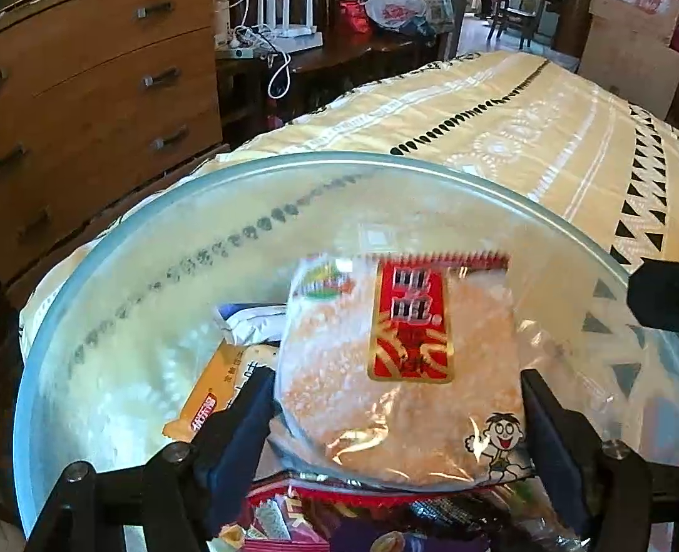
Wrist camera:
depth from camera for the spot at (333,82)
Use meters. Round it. Maybe 1.24 meters.
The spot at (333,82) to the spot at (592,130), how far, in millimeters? 903 millimeters
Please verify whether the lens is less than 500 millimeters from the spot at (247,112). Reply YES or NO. NO
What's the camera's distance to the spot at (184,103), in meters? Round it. The depth is 0.92 meters.
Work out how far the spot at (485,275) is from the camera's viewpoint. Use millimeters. About 118 millimeters from the camera.
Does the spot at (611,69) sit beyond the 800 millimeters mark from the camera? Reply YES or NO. YES
